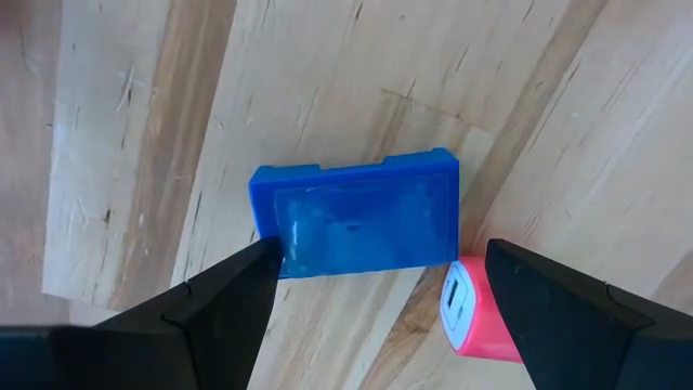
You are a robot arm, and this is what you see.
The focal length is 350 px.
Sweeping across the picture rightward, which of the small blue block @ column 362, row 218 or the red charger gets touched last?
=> the red charger
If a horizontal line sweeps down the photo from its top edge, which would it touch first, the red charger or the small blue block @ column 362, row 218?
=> the small blue block
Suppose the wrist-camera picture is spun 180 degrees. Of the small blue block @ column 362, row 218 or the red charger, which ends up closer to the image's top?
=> the red charger
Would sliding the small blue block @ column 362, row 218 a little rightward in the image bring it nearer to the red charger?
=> yes
